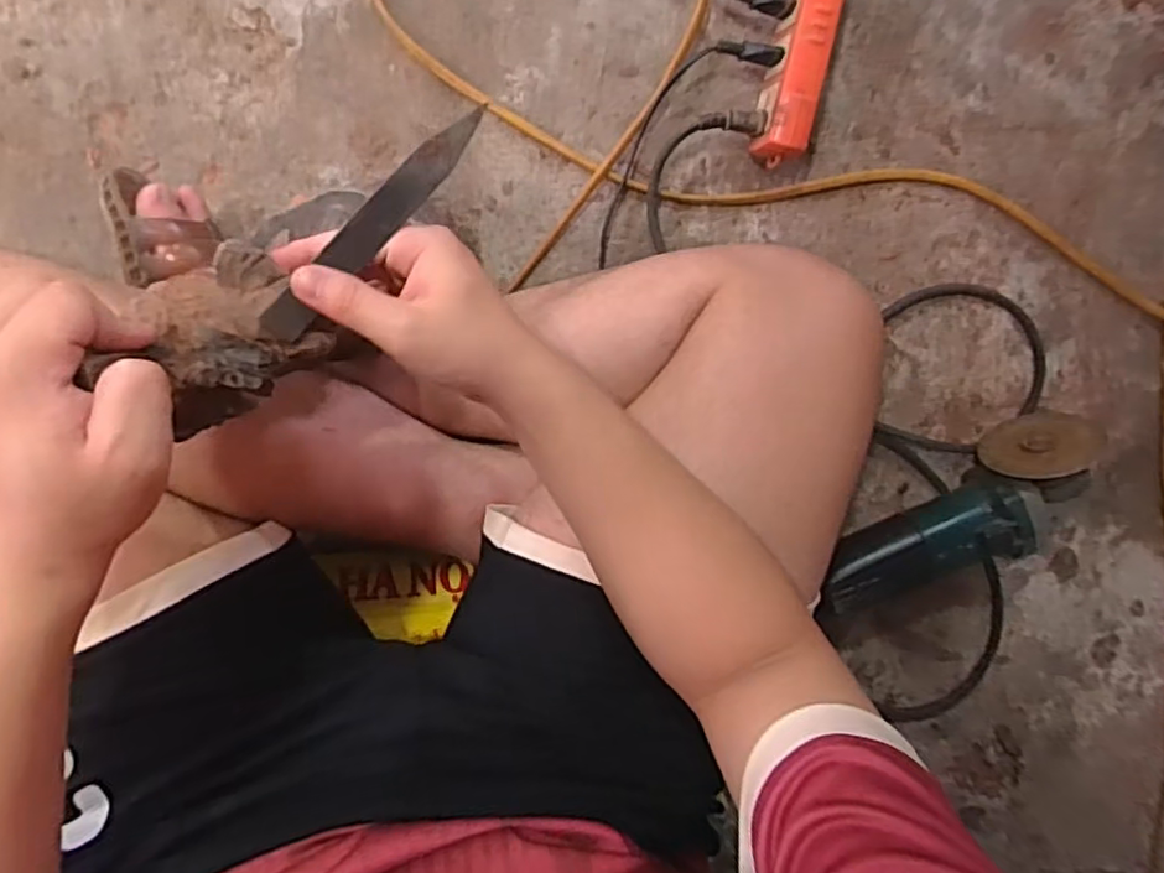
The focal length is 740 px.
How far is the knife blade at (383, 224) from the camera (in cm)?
36.2
